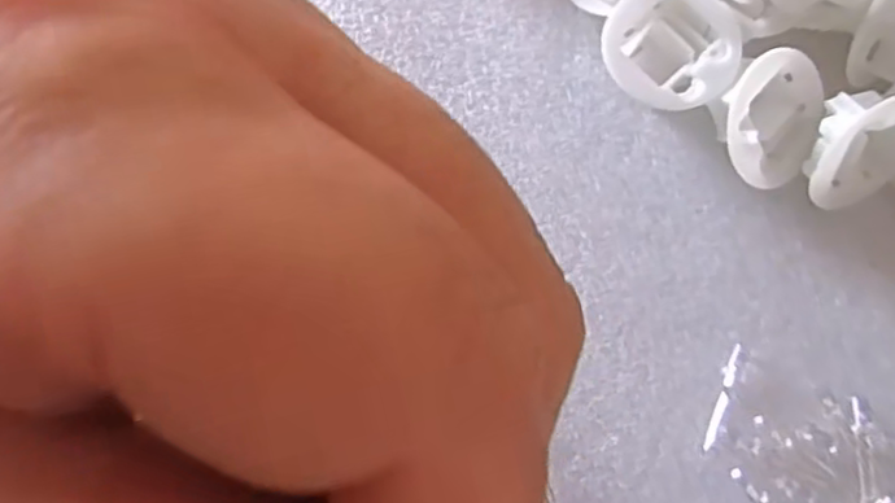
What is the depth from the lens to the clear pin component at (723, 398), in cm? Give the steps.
Opposite edges: (738, 343), (709, 451)
Physical size across the line of sight ≈ 2.5 cm
Apparent size = √((738 − 709)² + (451 − 343)²) = 112 px
Focal length ≈ 850 px
Distance = focal length × physical size / apparent size = 850 × 2.5 / 112 = 19.0 cm
